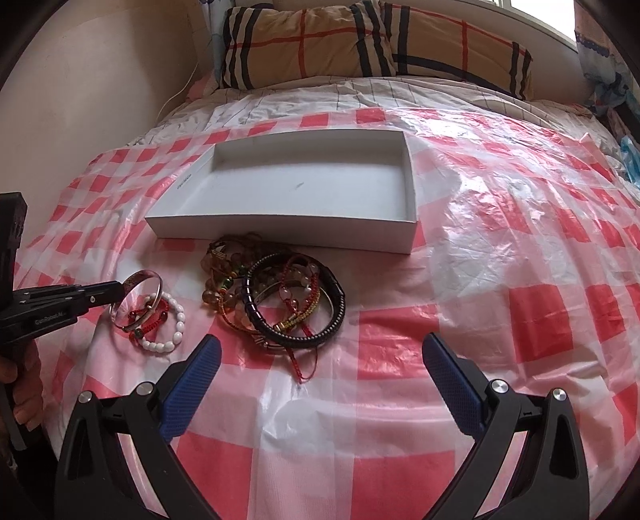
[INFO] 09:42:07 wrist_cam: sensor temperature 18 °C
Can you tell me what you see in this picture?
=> I see a bed covered with a red-and-white checked plastic sheet, with an open white box and a pile of bracelets on it, plaid pillows behind, and another hand-held gripper on the left with some bracelets at its tip.
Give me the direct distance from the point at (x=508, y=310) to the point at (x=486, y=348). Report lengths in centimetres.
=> Approx. 3.2 centimetres.
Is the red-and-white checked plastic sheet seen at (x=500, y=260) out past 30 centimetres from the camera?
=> Nope.
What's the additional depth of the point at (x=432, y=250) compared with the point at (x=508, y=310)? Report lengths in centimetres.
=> Approx. 5.3 centimetres.
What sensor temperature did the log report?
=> 18 °C
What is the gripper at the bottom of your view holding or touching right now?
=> Its jaws are open and it isn't holding anything.
